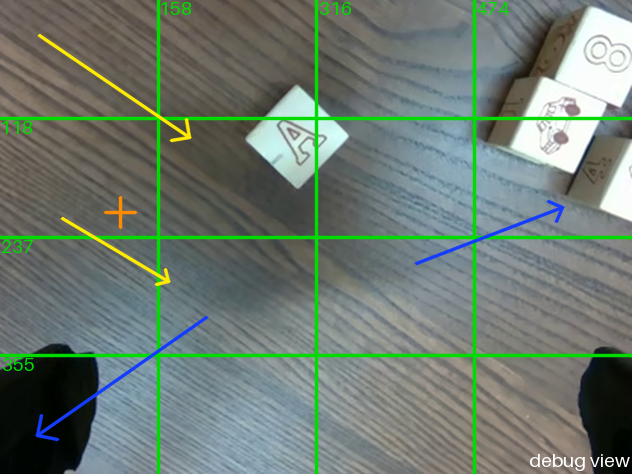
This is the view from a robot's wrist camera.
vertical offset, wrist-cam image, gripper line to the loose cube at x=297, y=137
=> up by 0.010m
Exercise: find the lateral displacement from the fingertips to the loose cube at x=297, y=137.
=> left by 0.008m
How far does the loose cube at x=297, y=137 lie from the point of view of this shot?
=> 0.193m
